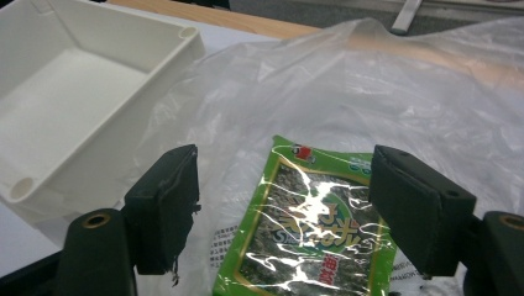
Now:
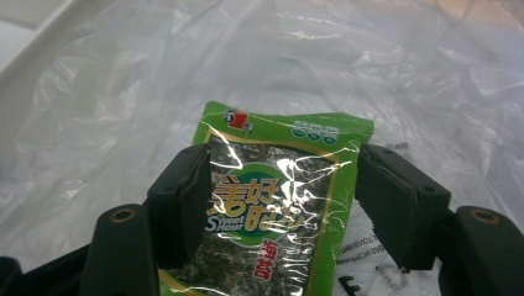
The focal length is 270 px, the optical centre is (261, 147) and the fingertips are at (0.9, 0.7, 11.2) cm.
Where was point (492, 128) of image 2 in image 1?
[520, 177]
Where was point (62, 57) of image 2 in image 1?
[173, 92]
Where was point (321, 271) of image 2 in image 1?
[378, 283]
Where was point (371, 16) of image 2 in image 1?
[415, 79]
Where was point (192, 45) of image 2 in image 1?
[273, 90]
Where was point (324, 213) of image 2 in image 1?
[376, 235]
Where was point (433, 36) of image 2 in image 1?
[468, 99]
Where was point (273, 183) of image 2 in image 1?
[332, 207]
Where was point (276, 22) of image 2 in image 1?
[342, 79]
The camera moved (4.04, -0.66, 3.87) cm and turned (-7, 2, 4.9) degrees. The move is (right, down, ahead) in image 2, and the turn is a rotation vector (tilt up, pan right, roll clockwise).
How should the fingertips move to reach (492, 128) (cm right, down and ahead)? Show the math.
Match in image 1: (520, 177)
Lens distortion: small, but the point shifts too little to triangulate reliably
Depth by eye ≈ 13.5 cm
Right of the camera ≈ 11.7 cm
Down from the camera ≈ -0.9 cm
From the fingertips = (right, down, depth) − fingertips = (11.7, -0.9, 13.5) − (0.9, 0.7, 11.2) = (10.8, -1.6, 2.3) cm
Would the fingertips close on that exact spot? no
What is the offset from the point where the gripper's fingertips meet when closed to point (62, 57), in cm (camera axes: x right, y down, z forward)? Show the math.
Match in image 1: (173, 92)
Lens distortion: small
With the camera's turn undone = (173, 92) rotated by (7, -2, -4.9) degrees = (153, 64)
Disparity in x = 153 − 62 = 91 px
Pixels from centre = 153 − 261 = -108 px
Depth = (focal length × move right − pixels from centre × move ahead) ÷ disparity = (270 × 4.04 − (-108) × 3.87) ÷ 91 = (1090.8 − (-417.96)) ÷ 91 = 1508.76 ÷ 91 = 16.6 cm
Right of the camera ≈ -12.4 cm
Down from the camera ≈ -5.6 cm
From the fingertips = (right, down, depth) − fingertips = (-12.4, -5.6, 16.6) − (0.9, 0.7, 11.2) = (-13.3, -6.3, 5.4) cm
Would the fingertips close on that exact spot? no
